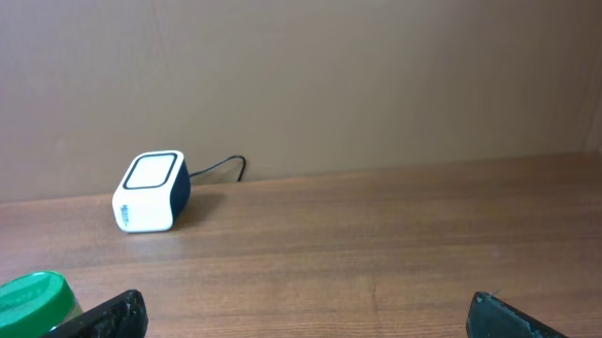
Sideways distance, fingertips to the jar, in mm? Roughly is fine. left 211 millimetres
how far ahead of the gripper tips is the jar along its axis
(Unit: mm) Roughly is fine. 119 millimetres
